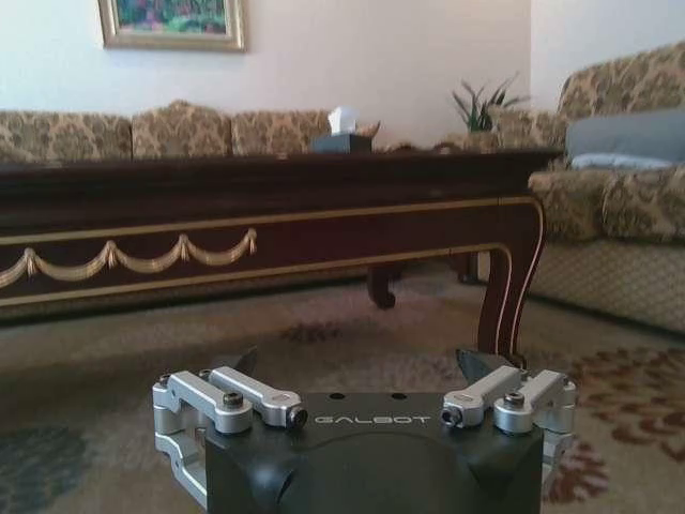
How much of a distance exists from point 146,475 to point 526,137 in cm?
165.4

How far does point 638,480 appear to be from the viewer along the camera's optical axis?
594 millimetres

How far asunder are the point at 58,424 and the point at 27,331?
2.836 feet

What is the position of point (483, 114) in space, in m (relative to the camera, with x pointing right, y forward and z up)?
(0.936, 2.672, 0.942)

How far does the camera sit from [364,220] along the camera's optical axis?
741 mm

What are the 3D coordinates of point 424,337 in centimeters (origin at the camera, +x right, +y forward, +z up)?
(25.6, 123.4, -22.8)

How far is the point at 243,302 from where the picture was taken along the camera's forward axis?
1.84m

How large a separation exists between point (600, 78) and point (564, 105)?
0.17 meters

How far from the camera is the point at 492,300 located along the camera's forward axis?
92.3 cm

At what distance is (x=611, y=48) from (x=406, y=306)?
2276 millimetres

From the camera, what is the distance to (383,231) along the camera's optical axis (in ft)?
2.46

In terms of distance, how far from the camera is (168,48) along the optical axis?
241.4cm

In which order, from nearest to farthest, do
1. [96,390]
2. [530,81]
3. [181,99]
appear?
[96,390], [181,99], [530,81]

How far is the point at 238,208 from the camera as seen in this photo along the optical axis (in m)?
0.67

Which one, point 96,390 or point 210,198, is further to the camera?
point 96,390

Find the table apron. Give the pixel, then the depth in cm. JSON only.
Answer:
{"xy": [162, 252], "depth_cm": 65.2}

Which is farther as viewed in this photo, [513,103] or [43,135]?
[513,103]

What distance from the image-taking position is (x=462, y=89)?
9.815 feet
